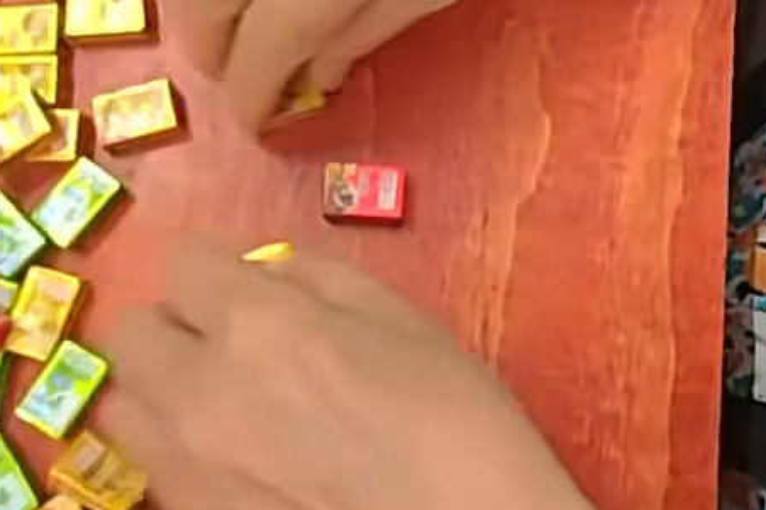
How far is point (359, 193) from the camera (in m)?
0.310
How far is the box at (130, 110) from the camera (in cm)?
31.8
